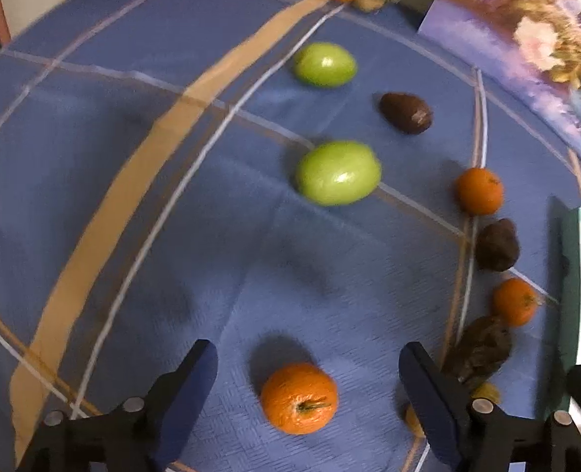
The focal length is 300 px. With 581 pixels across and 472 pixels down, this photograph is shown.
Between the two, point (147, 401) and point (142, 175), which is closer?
point (147, 401)

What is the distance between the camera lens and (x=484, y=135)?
0.25 metres

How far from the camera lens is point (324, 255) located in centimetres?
17.4

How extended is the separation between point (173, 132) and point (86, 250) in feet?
0.32

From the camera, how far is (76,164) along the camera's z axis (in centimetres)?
17.0

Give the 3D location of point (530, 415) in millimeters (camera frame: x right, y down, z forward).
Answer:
(191, 139, 151)

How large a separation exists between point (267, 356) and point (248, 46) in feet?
0.84

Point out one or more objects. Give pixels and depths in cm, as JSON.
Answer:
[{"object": "orange mandarin", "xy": [298, 398], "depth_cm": 11.9}]

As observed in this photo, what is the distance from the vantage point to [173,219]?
16.7 cm

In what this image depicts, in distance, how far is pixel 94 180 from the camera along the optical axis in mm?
168

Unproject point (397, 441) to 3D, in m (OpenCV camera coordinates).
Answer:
(0.061, 0.118, 0.137)

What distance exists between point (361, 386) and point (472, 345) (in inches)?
2.81

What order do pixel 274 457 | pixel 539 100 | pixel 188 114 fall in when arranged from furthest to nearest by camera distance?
pixel 539 100
pixel 188 114
pixel 274 457

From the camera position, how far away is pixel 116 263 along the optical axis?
0.500 ft

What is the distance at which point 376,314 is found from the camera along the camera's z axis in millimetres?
165

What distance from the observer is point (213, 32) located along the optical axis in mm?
242

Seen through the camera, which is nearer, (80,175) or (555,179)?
(80,175)

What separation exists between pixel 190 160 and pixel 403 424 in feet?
0.68
